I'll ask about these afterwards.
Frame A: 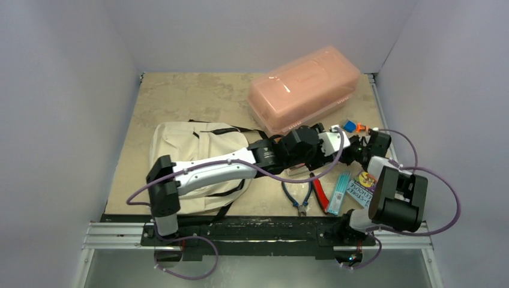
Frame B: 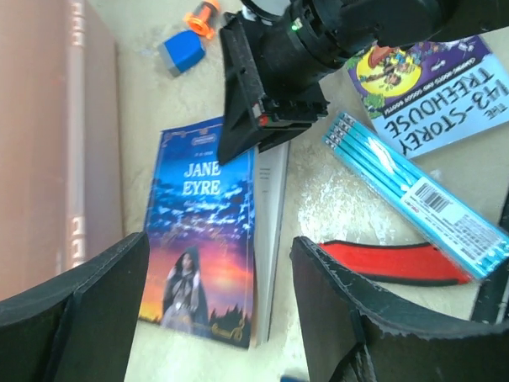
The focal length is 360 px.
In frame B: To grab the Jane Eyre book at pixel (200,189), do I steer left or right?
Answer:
left
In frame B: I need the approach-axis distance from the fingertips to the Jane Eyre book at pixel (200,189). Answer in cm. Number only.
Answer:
15.9
